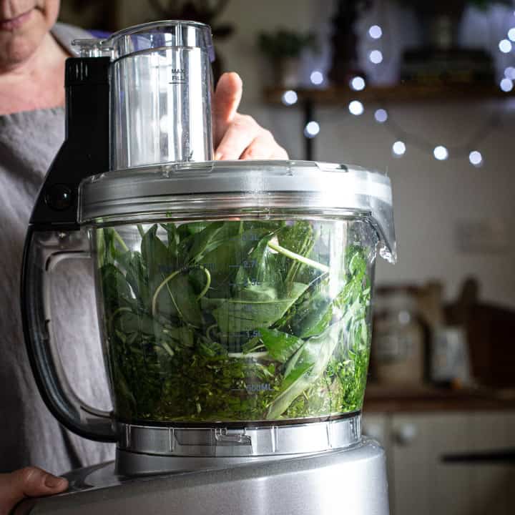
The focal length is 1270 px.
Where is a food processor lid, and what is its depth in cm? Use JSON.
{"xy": [239, 192], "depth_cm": 89.1}
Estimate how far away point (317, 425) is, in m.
0.923
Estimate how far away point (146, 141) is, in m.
0.979
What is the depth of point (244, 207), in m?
0.899
